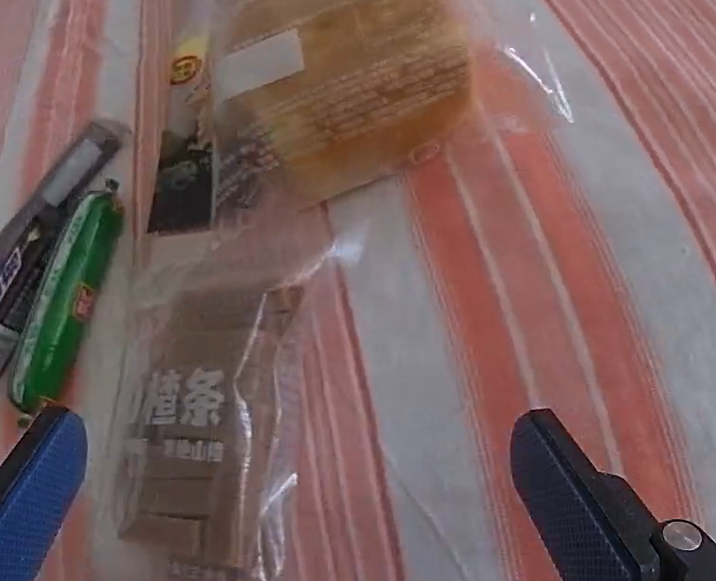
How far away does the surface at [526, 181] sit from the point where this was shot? 7.0 in.
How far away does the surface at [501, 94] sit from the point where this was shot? 7.6 in.
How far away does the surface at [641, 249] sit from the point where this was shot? 6.2 in.
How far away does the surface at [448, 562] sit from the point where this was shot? 5.6 in.
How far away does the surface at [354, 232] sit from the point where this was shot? 7.5 in.
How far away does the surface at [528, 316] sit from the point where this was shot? 6.4 in.
